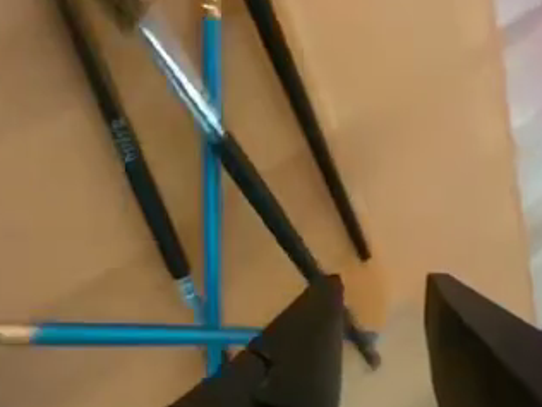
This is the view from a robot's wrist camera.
(1) Find the distance between the spot at pixel x=124, y=117 and the camera. I need it in mm. Answer in a sentence.
Solution: The image puts the spot at pixel x=124, y=117 at a depth of 139 mm.
(2) How far away from the viewer does the spot at pixel x=532, y=170 sit, in mm? Answer in a sentence.
Solution: Measured from the camera, the spot at pixel x=532, y=170 is 236 mm away.
(3) is the spot at pixel x=304, y=38 nearer to camera compared to the spot at pixel x=421, y=158
True or false?
Solution: True
